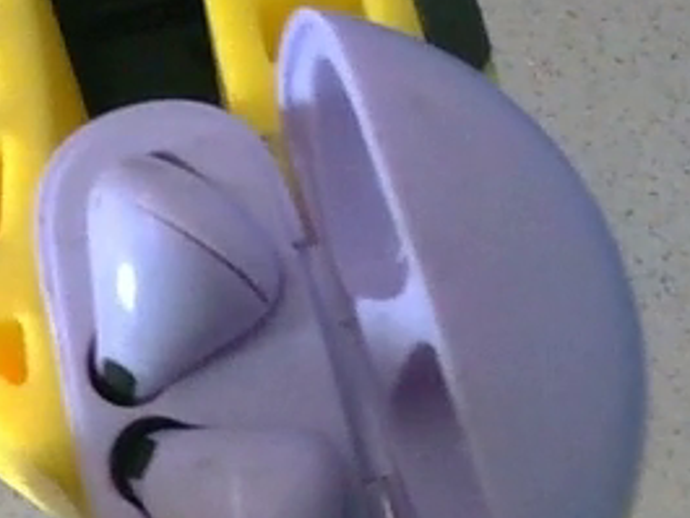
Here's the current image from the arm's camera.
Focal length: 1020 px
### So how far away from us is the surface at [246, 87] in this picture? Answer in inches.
It's 3.7 in away.

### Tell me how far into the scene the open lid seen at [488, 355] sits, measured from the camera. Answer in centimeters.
6.3 cm from the camera.

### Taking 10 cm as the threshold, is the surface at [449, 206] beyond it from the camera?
no

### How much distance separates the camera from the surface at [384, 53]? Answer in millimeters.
67 mm or so.

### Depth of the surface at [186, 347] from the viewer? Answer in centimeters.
Around 7.3 cm.

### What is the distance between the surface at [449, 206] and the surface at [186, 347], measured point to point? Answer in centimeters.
Close to 2.2 cm.

